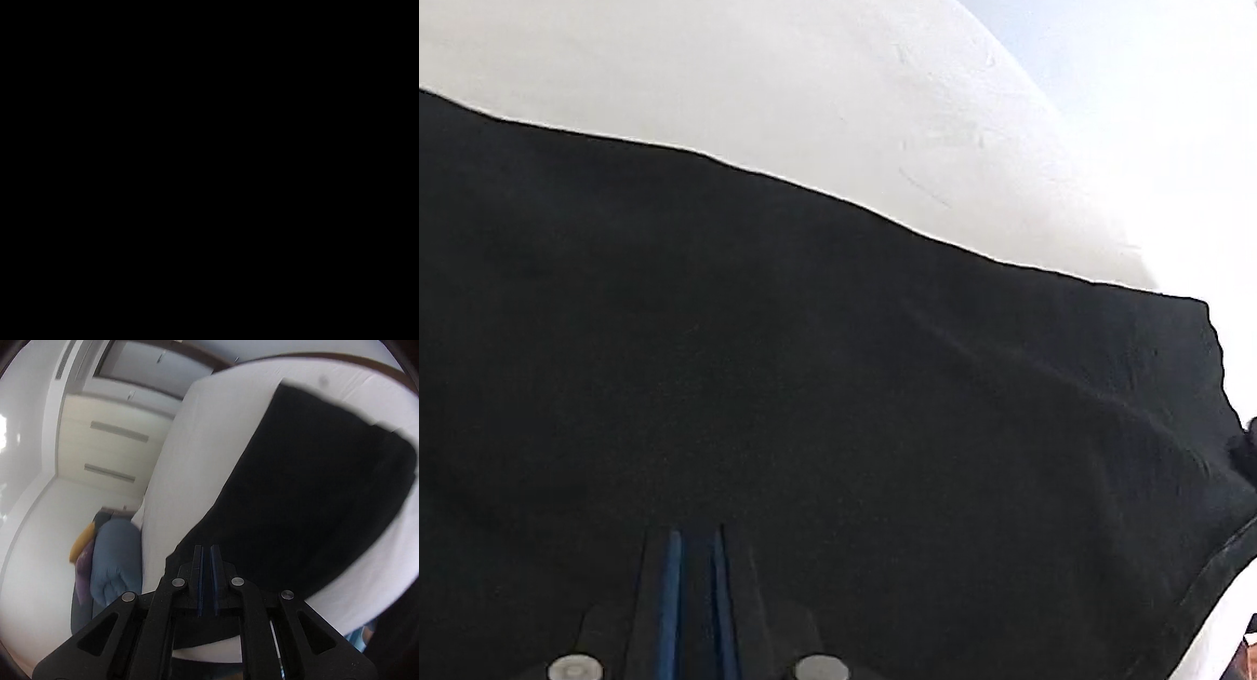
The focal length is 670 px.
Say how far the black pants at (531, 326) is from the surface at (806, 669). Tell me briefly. Looks like 12.0 cm.
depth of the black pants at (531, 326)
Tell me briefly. 15.8 cm from the camera.
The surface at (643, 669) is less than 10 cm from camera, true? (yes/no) yes
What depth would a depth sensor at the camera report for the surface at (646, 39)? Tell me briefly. Looks like 28.1 cm.
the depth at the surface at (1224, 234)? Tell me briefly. Roughly 120.4 cm.
